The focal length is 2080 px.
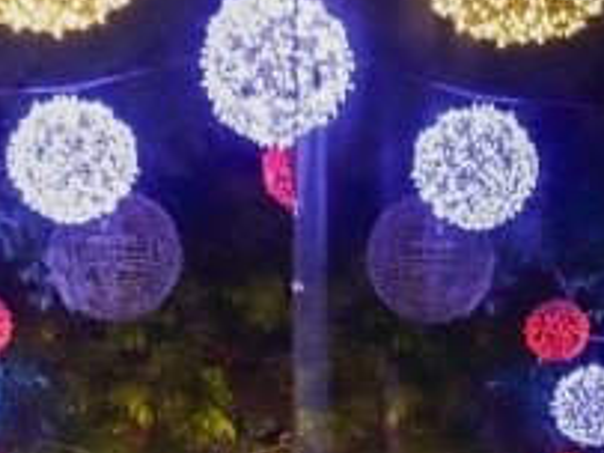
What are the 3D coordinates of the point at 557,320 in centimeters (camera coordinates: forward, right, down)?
(1709, 211, 77)

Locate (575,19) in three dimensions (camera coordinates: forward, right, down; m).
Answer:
(8.79, 1.15, -0.87)

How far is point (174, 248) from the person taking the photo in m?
13.9

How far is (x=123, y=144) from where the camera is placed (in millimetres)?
12246

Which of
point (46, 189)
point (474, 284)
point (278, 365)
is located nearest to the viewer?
point (46, 189)

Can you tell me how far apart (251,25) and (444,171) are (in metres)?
2.50

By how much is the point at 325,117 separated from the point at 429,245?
3.78 m

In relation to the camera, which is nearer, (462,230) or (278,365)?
(462,230)

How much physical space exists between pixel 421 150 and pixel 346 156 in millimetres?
6335

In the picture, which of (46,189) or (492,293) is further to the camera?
(492,293)

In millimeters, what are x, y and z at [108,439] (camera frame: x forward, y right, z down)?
(23074, -2156, 2371)

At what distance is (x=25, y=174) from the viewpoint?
12.3m

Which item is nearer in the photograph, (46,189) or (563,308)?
(46,189)

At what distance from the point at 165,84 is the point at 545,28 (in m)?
8.04

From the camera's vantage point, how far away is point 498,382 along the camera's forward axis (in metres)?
19.9

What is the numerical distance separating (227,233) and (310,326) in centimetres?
398

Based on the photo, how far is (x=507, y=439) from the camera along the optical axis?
2172cm

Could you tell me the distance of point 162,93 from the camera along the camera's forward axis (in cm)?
1652

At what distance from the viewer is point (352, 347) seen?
2199cm

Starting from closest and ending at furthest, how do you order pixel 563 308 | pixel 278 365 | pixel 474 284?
1. pixel 474 284
2. pixel 563 308
3. pixel 278 365

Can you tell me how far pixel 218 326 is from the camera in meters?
21.8

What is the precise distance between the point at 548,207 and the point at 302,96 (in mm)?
7811

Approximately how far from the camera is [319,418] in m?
19.1
